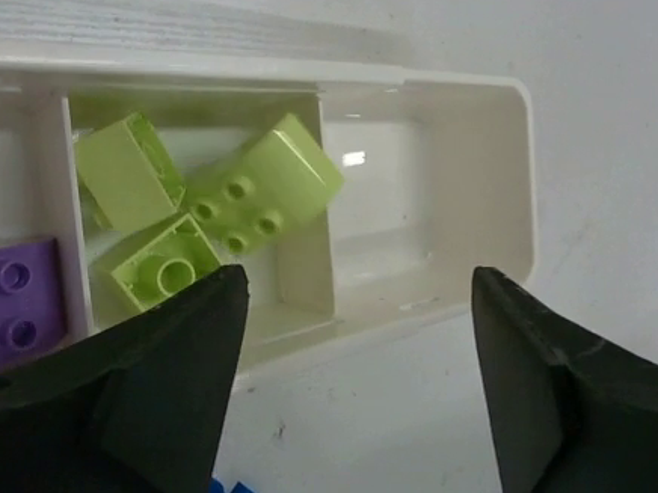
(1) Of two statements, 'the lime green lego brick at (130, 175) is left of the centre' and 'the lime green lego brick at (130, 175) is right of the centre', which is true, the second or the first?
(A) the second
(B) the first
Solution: B
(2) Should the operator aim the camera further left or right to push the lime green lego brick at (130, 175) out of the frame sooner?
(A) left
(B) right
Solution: B
